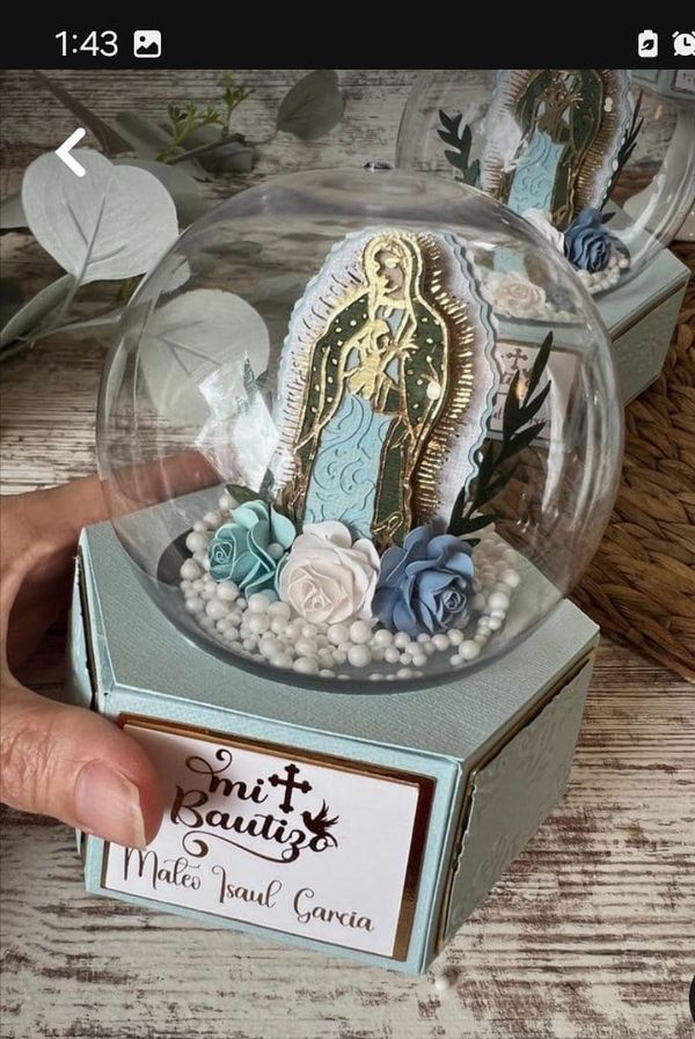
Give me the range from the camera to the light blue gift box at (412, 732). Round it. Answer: 41 centimetres.
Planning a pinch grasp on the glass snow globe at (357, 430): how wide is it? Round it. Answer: 11 centimetres.
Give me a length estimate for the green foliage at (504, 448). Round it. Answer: 5 centimetres.
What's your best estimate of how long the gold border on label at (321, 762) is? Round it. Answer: 7 centimetres.
